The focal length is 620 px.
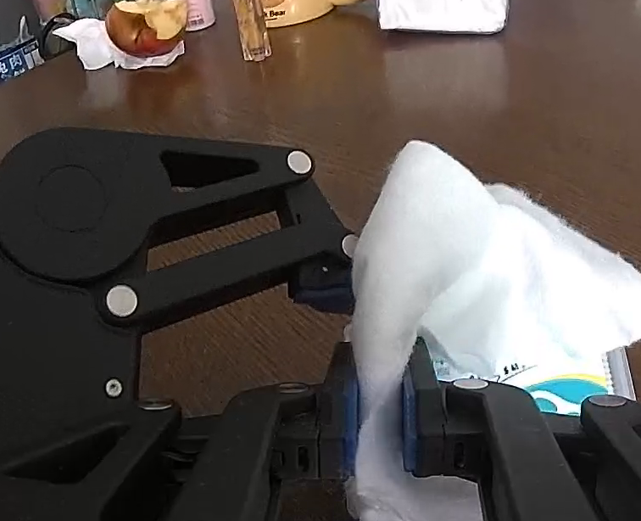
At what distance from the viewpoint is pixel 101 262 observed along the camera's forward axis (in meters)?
0.142

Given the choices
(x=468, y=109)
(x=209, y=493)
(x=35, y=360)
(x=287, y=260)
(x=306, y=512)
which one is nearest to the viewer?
(x=209, y=493)

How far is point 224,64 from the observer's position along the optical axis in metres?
0.498

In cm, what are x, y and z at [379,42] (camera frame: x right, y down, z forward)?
(4.6, -17.4, 48.4)

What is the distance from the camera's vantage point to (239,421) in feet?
0.276

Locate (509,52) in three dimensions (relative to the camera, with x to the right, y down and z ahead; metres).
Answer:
(0.139, -0.153, 0.436)

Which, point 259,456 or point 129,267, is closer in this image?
point 259,456

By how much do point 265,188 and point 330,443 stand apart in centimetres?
9.2

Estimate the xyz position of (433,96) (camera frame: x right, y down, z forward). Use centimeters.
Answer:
(7.3, -10.6, 39.4)

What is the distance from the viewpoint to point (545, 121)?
34.9cm

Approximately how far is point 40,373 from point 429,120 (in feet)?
0.970

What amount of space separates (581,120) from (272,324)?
0.724 ft

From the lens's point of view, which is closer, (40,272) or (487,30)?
(40,272)

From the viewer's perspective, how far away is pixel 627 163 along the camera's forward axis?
0.305 m

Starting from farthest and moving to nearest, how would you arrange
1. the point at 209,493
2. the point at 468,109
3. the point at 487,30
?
the point at 487,30
the point at 468,109
the point at 209,493

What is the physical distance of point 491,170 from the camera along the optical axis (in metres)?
0.318

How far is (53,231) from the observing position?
14.0 cm

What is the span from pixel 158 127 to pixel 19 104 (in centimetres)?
20.1

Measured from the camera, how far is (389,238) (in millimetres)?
137

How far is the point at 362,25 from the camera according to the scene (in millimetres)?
521

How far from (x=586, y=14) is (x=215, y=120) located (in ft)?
1.079

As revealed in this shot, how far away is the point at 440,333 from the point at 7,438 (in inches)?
3.77

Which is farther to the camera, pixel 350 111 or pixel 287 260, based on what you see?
pixel 350 111
